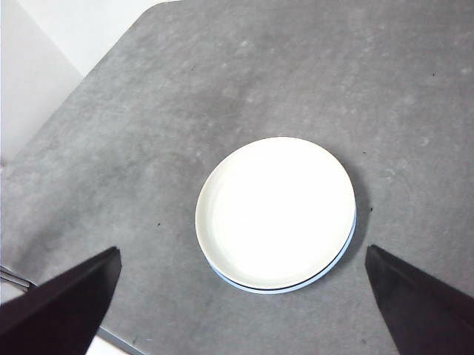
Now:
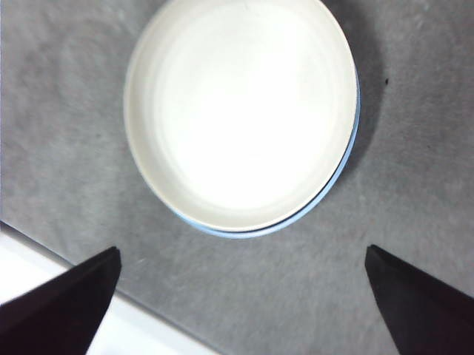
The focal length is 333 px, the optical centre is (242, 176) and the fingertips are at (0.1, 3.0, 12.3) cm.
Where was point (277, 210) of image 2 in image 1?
[294, 279]
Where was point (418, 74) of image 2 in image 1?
[390, 207]
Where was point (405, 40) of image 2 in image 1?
[382, 188]
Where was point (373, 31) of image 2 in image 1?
[363, 182]
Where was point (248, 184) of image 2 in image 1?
[273, 262]
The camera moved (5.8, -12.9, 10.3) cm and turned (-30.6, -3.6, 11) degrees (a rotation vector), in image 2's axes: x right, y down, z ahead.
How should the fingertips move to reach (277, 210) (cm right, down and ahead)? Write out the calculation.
Match in image 1: (294, 279)
Lens distortion: small
With the camera's turn undone = (294, 279) rotated by (30.6, 3.6, -11) degrees = (317, 84)
Shift in y = 84 - 210 = -126 px
Pixels from centre = 84 - 176 = -92 px
Depth = (focal length · move down - pixels from centre · move ahead) / shift = (333 · (-12.9) - (-92) · 10.3) / (-126) = (-4295.7 - (-947.6)) / (-126) = -3348.1 / (-126) = 26.6 cm
Right of the camera = (x - centre x) · depth / focal length = (277 - 242) · 26.6 / 333 = 2.8 cm
Down from the camera = (y - centre y) · depth / focal length = (210 - 176) · 26.6 / 333 = 2.7 cm
Offset = (right, down, depth) - fingertips = (2.8, 2.7, 26.6) - (0.1, 3.0, 12.3) = (2.7, -0.3, 14.3) cm
Would closing now pinch that exact spot? no
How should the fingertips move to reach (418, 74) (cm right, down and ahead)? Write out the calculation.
Match in image 1: (390, 207)
Lens distortion: small
With the camera's turn undone = (390, 207) rotated by (30.6, 3.6, -11) degrees = (422, -21)
Shift in y = -21 - 74 = -95 px
Pixels from centre = -21 - 176 = -197 px
Depth = (focal length · move down - pixels from centre · move ahead) / shift = (333 · (-12.9) - (-197) · 10.3) / (-95) = (-4295.7 - (-2029.1)) / (-95) = -2266.6 / (-95) = 23.9 cm
Right of the camera = (x - centre x) · depth / focal length = (418 - 242) · 23.9 / 333 = 12.6 cm
Down from the camera = (y - centre y) · depth / focal length = (74 - 176) · 23.9 / 333 = -7.3 cm
Offset = (right, down, depth) - fingertips = (12.6, -7.3, 23.9) - (0.1, 3.0, 12.3) = (12.5, -10.3, 11.6) cm
Would closing now pinch that exact spot? no
